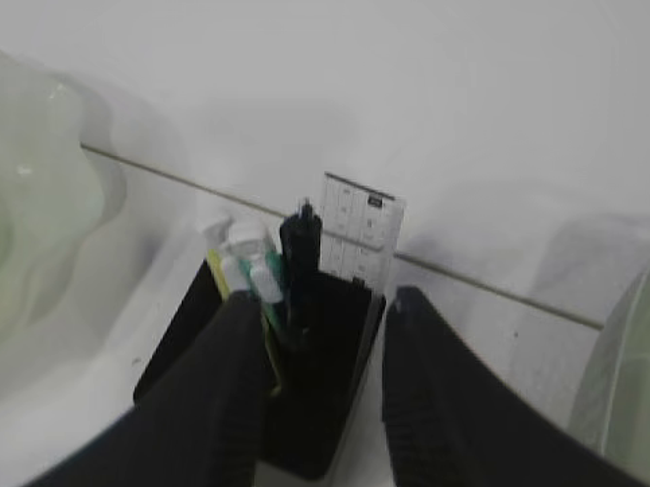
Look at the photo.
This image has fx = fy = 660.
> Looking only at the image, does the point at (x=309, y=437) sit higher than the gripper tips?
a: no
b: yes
a: no
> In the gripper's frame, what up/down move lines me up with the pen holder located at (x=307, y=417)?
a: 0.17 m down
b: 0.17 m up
a: 0.17 m down
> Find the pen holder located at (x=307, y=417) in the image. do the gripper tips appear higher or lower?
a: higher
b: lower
a: higher
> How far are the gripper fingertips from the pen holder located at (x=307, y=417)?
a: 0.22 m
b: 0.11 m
a: 0.22 m
